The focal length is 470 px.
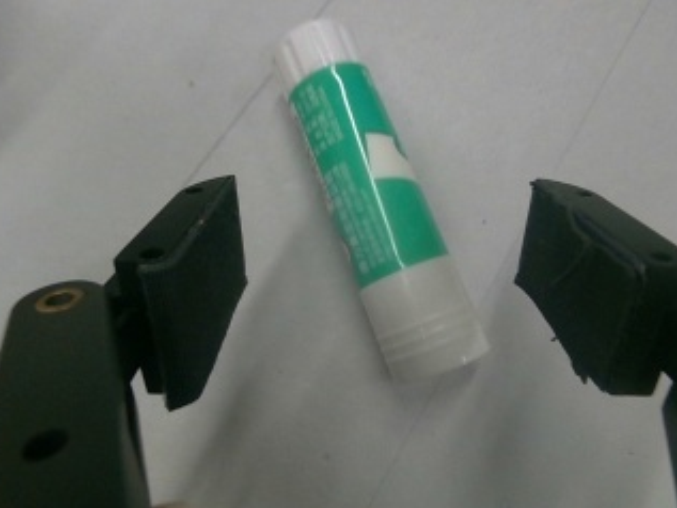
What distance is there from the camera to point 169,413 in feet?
0.403

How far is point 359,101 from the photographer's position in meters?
0.118

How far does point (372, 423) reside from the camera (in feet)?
0.408

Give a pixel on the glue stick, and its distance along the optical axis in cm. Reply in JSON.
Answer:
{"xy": [379, 199], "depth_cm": 11.1}

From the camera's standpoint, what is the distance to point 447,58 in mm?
149

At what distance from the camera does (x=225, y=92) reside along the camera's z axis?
143 millimetres

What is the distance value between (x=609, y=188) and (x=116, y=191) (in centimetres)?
14.9

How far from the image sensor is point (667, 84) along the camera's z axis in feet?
0.496

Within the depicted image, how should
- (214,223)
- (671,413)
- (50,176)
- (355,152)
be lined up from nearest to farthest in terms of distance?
(671,413) → (214,223) → (355,152) → (50,176)

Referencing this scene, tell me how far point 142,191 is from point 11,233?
0.037 meters

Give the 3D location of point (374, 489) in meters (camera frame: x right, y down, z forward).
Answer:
(0.010, 0.062, 0.121)

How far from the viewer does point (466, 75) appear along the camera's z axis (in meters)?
0.148

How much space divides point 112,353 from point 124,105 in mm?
101

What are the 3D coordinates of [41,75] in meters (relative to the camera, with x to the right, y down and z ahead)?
(-0.090, -0.054, 0.142)

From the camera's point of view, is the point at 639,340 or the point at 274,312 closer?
the point at 639,340

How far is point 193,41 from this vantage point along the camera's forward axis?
147mm

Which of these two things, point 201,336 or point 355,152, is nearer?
point 201,336

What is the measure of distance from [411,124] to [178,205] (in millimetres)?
80
